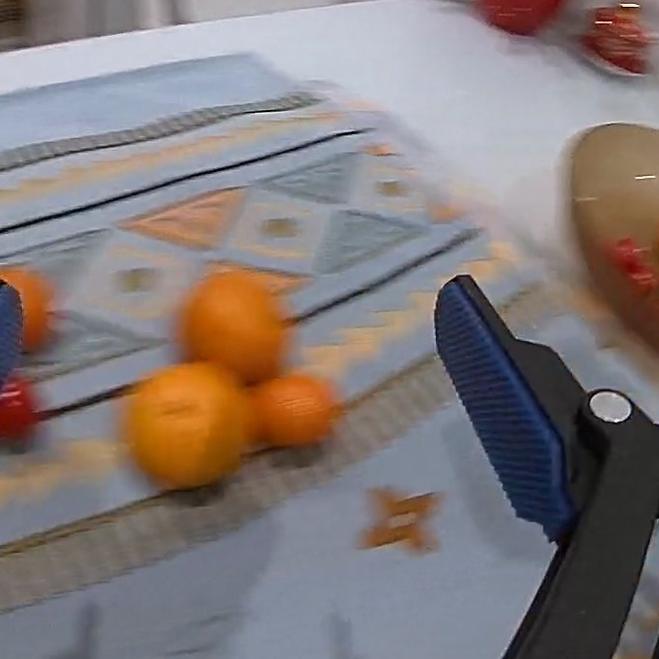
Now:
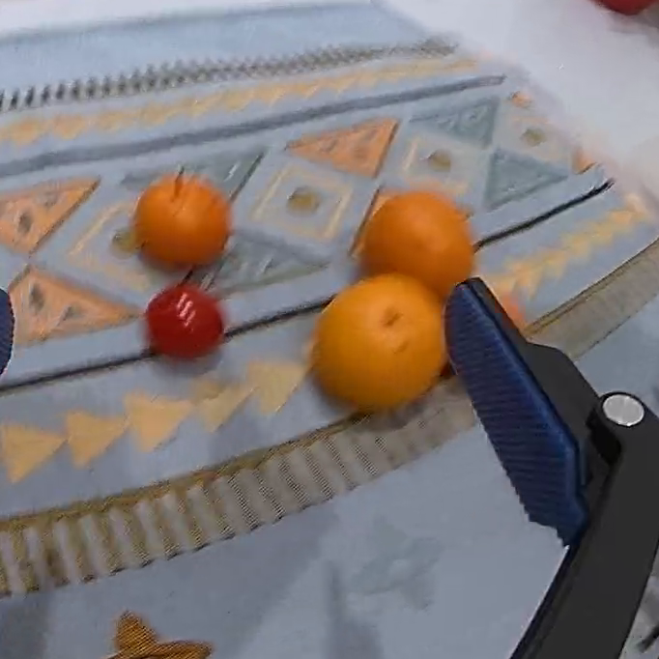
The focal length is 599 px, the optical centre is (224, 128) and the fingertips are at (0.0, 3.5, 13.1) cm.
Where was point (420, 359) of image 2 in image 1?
[216, 444]
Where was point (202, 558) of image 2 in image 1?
[35, 613]
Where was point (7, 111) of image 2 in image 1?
out of view
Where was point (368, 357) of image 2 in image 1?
[163, 443]
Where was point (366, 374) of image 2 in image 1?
[160, 458]
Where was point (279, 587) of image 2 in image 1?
[101, 642]
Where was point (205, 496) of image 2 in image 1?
[33, 560]
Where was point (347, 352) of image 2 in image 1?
[148, 436]
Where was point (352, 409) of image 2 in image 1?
[165, 485]
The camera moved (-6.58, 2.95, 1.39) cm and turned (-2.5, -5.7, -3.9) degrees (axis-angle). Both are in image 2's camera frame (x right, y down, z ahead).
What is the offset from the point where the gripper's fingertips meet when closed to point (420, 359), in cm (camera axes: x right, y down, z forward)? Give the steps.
Same point in image 1: (216, 444)
Lens distortion: too large to triangulate
Depth by eye ≈ 21.2 cm
Right of the camera ≈ 7.7 cm
Down from the camera ≈ 9.0 cm
From the fingertips = (right, down, depth) - fingertips = (7.7, 9.0, 21.2) - (0.0, 3.5, 13.1) = (7.7, 5.5, 8.1) cm
Between the fingers? no
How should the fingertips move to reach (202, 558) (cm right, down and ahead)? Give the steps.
Same point in image 1: (35, 613)
Lens distortion: too large to triangulate
Depth by eye ≈ 17.4 cm
Right of the camera ≈ -0.8 cm
Down from the camera ≈ 15.5 cm
From the fingertips = (right, down, depth) - fingertips = (-0.8, 15.5, 17.4) - (0.0, 3.5, 13.1) = (-0.8, 12.0, 4.3) cm
Between the fingers? no
